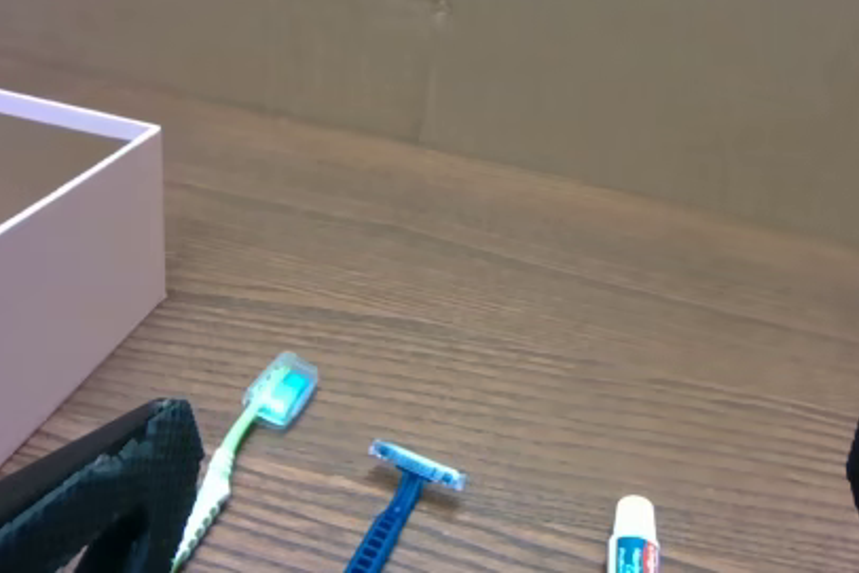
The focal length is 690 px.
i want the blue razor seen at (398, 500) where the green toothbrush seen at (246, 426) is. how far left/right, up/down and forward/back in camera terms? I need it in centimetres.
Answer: Left 7.1 cm, up 2.6 cm, forward 1.6 cm.
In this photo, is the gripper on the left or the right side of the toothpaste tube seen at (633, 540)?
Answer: Left.
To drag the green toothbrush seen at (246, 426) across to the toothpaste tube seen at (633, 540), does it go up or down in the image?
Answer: Down.
